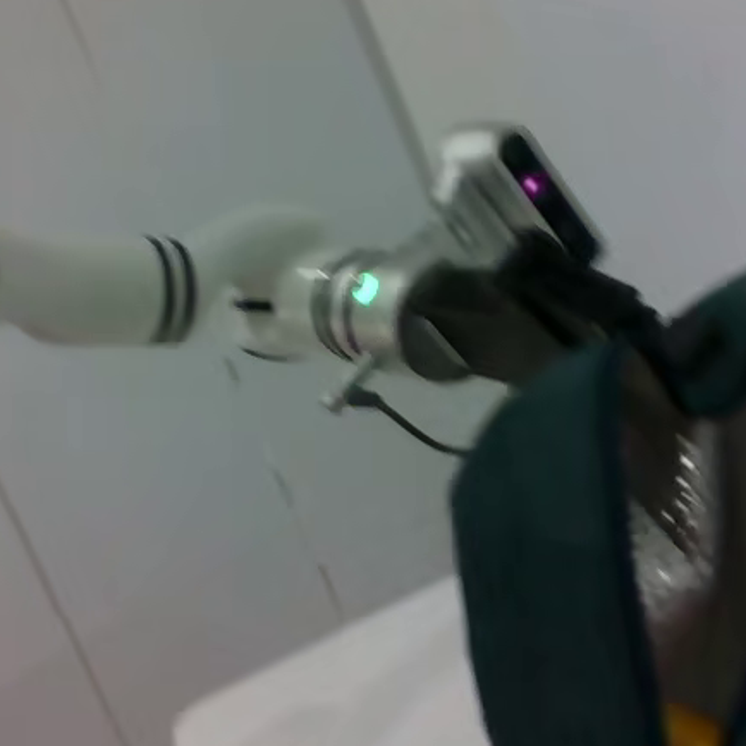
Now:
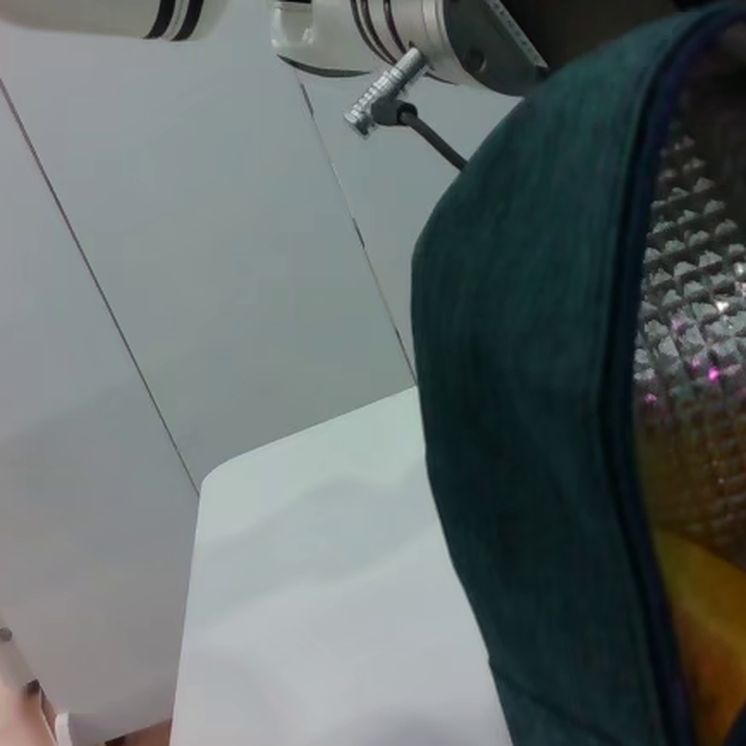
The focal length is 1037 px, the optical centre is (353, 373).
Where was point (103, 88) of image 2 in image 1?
[43, 369]
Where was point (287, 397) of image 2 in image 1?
[222, 651]
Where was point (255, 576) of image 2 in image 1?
out of view
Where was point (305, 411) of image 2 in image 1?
[240, 664]
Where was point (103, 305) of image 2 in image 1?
[39, 572]
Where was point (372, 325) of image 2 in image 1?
[302, 573]
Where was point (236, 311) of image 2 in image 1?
[170, 569]
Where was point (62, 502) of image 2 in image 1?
out of view
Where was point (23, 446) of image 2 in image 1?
out of view
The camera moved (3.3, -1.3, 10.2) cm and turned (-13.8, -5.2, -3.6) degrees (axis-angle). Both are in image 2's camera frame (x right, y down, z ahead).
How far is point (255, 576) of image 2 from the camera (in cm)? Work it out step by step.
Match in image 1: out of view, so can't triangulate
Depth ≈ 52.7 cm
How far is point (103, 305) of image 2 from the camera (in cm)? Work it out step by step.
Match in image 1: (39, 572)
Lens distortion: small
With the camera's turn undone = (39, 572) rotated by (13.8, 5.2, 3.6) degrees = (140, 302)
Parallax in x = 140 - 103 = 37 px
Pixels from centre = 140 - 353 = -213 px
Depth = (focal length · move right - pixels from centre · move ahead) / parallax = (1037 · 3.3 - (-213) · 10.2) / 37 = (3422.1 - (-2172.6)) / 37 = 5594.7 / 37 = 151.2 cm
